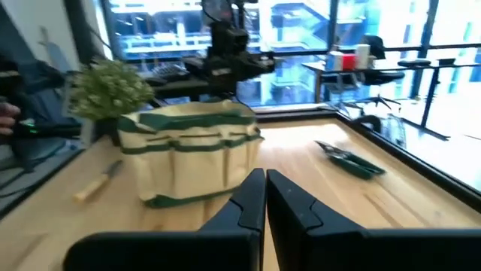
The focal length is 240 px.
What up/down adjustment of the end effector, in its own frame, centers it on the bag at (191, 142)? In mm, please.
Down: 77 mm.
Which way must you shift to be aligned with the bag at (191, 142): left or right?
Left.
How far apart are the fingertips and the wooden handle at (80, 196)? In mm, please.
400 mm.
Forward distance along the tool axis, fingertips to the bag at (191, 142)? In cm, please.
23.0 cm.
